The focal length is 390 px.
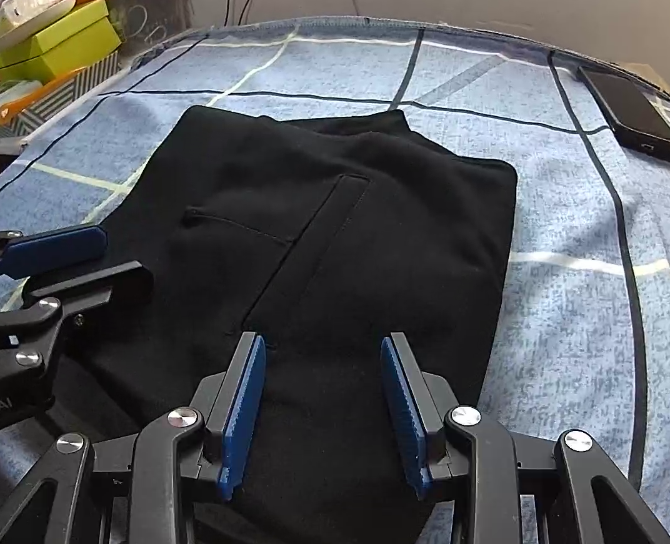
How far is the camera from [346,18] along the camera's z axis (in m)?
0.41

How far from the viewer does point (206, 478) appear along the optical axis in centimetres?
6.6

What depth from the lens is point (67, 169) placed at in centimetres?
27.3

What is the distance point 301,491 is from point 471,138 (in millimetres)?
243

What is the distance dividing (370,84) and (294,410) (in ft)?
1.00

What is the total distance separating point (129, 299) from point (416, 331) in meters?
0.11

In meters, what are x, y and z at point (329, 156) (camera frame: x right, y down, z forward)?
(-0.003, -0.062, 0.203)

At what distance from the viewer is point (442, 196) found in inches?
6.98

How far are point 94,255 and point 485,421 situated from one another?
0.18 metres

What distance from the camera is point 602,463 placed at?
6.0 centimetres

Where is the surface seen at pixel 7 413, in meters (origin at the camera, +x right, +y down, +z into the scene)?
(-0.089, 0.041, 0.072)

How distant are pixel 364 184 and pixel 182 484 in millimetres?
155

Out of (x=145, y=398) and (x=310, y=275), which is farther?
(x=310, y=275)

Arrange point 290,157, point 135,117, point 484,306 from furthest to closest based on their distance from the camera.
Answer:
point 135,117 > point 290,157 > point 484,306

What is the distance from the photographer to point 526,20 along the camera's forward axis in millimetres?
487

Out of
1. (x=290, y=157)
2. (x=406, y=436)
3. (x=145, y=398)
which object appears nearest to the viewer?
(x=406, y=436)

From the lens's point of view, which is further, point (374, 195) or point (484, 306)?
point (374, 195)

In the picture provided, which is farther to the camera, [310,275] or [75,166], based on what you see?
[75,166]

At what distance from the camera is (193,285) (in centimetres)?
15.1

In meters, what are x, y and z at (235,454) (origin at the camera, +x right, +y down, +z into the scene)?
(-0.022, 0.041, 0.077)

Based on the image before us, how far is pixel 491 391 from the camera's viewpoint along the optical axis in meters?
0.14

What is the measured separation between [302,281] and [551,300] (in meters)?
0.11

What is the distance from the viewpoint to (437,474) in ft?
0.23
